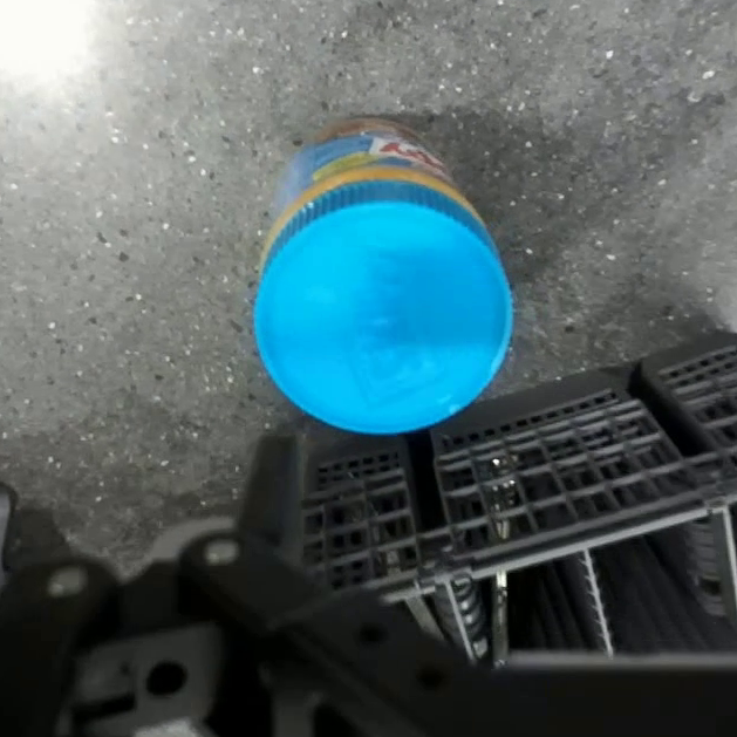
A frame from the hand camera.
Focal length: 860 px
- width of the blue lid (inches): 3
